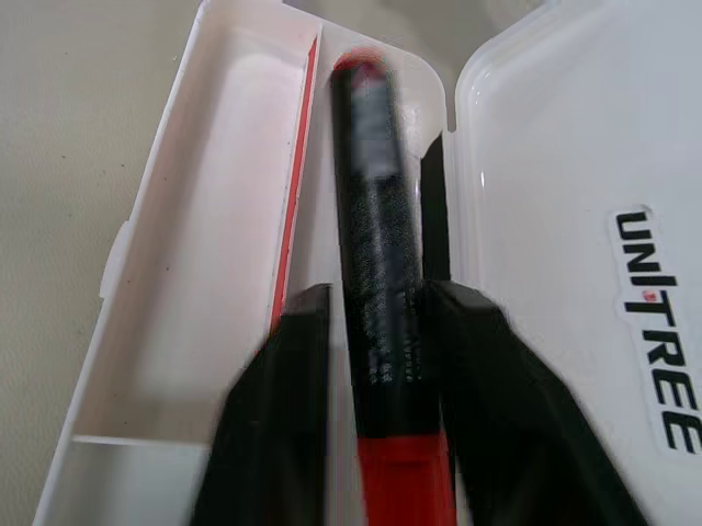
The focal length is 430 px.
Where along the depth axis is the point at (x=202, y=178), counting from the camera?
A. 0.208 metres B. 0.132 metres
B
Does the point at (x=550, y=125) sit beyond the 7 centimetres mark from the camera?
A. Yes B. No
A
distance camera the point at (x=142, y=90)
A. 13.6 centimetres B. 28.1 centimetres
A
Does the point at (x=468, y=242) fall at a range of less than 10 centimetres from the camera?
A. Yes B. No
B
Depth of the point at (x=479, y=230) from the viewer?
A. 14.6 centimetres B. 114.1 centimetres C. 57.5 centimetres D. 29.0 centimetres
A
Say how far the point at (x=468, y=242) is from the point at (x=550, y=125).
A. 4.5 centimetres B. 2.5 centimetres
A
